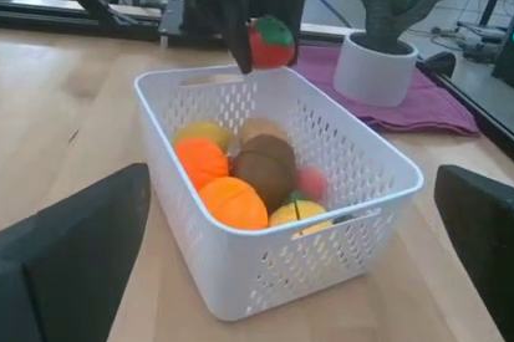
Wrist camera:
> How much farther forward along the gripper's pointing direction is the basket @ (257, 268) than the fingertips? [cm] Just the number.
8
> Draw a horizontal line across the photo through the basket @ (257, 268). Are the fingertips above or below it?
above
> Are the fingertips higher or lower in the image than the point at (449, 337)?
higher
